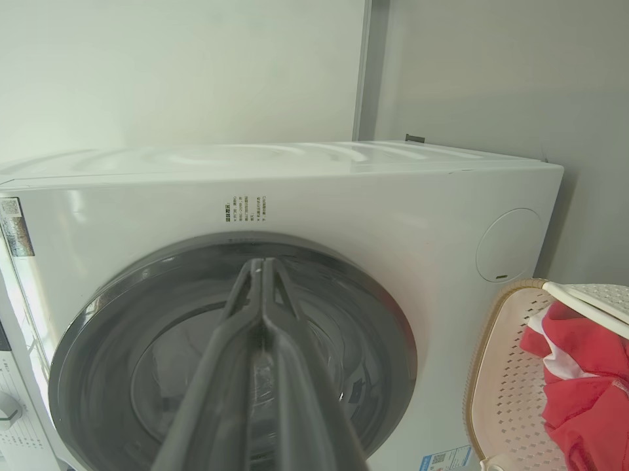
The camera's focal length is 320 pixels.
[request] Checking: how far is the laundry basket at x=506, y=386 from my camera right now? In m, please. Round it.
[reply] 0.47
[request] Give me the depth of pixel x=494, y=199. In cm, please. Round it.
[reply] 46
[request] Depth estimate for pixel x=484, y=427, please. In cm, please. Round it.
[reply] 47
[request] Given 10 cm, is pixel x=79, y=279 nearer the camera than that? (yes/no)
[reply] No.
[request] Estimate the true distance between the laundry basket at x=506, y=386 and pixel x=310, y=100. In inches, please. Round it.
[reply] 33
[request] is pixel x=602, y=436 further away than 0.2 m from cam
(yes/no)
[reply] Yes.
